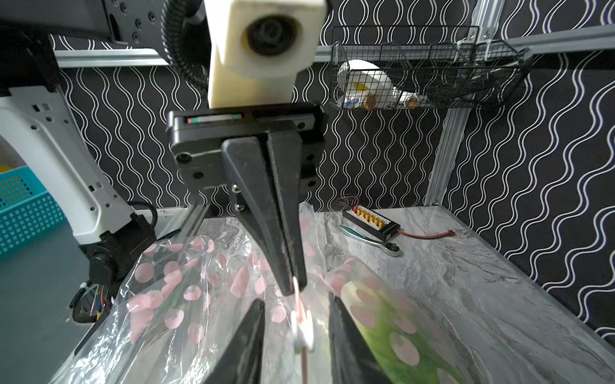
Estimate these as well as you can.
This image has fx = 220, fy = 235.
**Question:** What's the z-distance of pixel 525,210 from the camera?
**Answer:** 45.9 cm.

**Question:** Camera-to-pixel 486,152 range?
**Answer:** 53.8 cm.

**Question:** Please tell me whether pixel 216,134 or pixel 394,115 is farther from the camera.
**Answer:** Pixel 394,115.

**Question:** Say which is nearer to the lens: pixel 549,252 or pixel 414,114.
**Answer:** Pixel 549,252.

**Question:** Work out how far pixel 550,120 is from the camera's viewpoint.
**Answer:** 41.2 cm.

